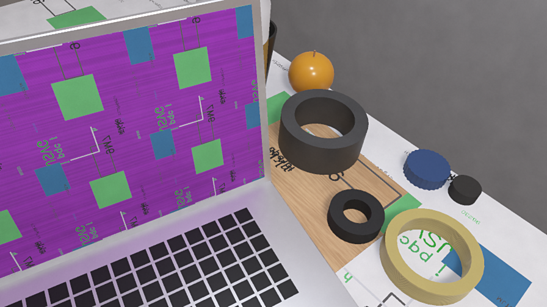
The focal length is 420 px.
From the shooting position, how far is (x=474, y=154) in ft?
2.79

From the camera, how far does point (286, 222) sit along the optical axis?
18.05 inches

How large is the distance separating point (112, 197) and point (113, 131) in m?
0.07

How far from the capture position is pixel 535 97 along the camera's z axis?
2.324 feet

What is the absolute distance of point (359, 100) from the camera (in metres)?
1.02

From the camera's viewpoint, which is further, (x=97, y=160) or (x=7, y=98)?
(x=97, y=160)

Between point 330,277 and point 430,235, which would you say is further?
point 430,235

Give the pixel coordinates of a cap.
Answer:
(464, 190)

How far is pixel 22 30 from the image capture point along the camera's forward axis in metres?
0.69

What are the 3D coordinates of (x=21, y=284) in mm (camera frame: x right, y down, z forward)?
(-235, 122, 392)

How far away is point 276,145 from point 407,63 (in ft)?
1.48

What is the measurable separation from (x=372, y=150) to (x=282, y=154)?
0.12 meters

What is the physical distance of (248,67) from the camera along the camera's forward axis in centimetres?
40.5

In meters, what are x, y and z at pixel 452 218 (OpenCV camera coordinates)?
(0.196, 0.072, 0.462)

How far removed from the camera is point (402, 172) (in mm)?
537

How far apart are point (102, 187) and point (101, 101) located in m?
0.09

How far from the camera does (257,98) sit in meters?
0.43

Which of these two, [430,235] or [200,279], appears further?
[430,235]
